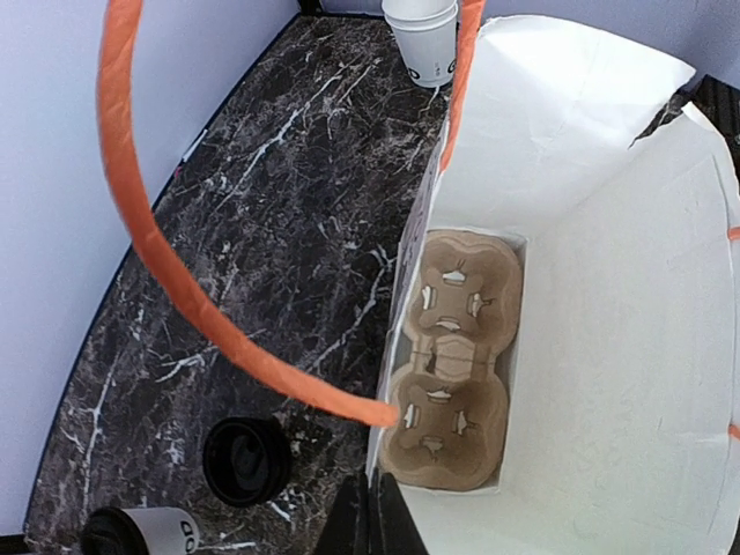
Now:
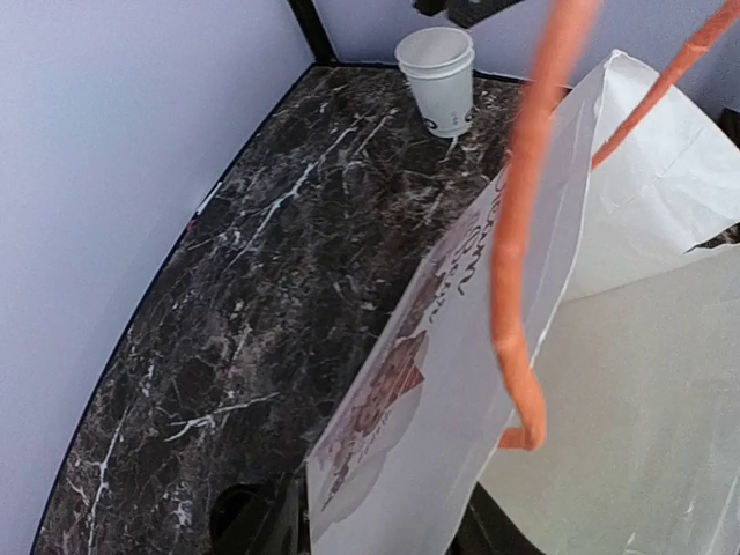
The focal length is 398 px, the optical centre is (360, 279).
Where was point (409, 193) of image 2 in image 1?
[392, 139]
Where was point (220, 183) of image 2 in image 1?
[205, 130]
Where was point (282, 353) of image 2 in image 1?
[269, 291]
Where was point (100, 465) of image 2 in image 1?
[93, 411]
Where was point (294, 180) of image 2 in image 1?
[279, 127]
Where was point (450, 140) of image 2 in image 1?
[432, 90]
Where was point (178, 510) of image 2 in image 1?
[171, 449]
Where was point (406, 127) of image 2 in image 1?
[389, 76]
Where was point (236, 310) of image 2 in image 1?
[224, 251]
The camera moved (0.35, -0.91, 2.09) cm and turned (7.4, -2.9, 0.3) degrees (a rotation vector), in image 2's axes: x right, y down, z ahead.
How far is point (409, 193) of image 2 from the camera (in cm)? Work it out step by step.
Same point in image 1: (392, 139)
Lens distortion: small
Corrected for the turn = (392, 139) rotated by (-7.4, 2.9, -0.3) degrees = (410, 194)
Disparity in x = 410 − 409 = 1 px, too small to triangulate
Depth by eye ≈ 46.5 cm
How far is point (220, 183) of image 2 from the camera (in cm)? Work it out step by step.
Same point in image 1: (205, 130)
Lens distortion: too large to triangulate
Depth by eye ≈ 60.9 cm
